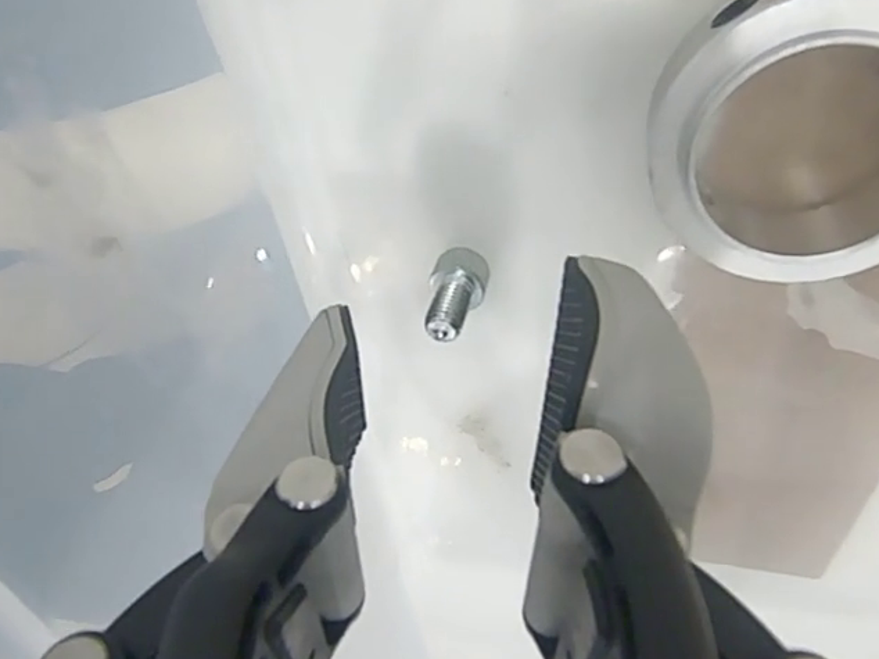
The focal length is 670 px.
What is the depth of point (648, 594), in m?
0.072
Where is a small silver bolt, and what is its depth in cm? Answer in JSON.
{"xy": [448, 292], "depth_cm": 14.2}
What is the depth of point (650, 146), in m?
0.113
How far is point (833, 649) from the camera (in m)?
0.215
